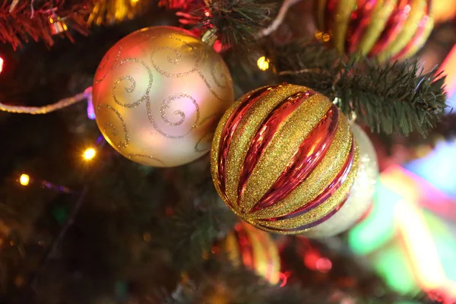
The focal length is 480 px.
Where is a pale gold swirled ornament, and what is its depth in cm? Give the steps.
Location: (161, 95)
Edges: (138, 162), (184, 31)
Apparent span = sqrt((184 - 138)^2 + (162 - 31)^2) = 139 px
Real span: about 7.8 cm
Depth = focal length * real span / apparent span = 480 * 7.8 / 139 = 26.9 cm
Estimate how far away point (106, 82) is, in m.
0.270
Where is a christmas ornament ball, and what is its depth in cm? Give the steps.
Location: (283, 159)
Edges: (262, 87), (305, 230)
Apparent span = sqrt((305 - 262)^2 + (230 - 87)^2) = 149 px
Real span: about 7.9 cm
Depth = focal length * real span / apparent span = 480 * 7.9 / 149 = 25.4 cm
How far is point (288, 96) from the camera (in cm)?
25.6
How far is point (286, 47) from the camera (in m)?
0.335
